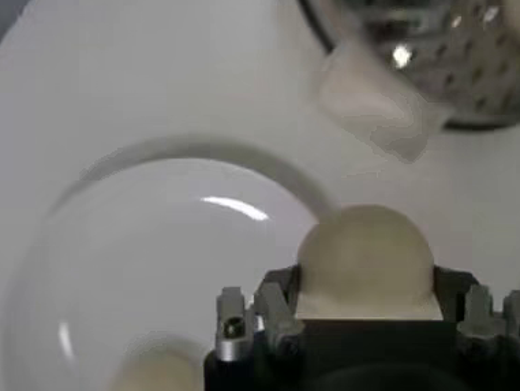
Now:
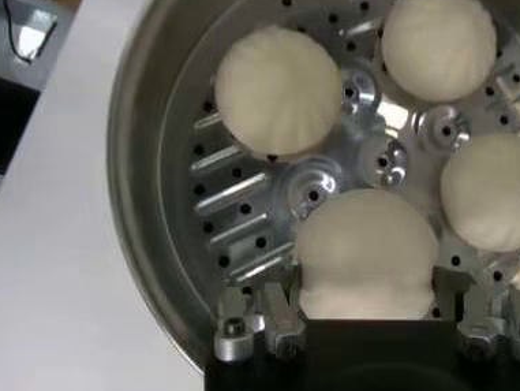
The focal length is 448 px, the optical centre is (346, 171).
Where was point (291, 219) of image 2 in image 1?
out of view
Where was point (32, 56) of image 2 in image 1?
out of view
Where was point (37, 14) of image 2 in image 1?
out of view
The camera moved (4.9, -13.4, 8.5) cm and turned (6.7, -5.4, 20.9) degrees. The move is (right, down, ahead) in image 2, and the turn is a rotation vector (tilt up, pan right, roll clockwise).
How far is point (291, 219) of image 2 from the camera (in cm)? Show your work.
Match in image 1: out of view, so can't triangulate
Estimated depth ≈ 28.7 cm
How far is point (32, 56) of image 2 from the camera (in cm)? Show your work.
Match in image 1: out of view, so can't triangulate
Estimated depth ≈ 84.1 cm
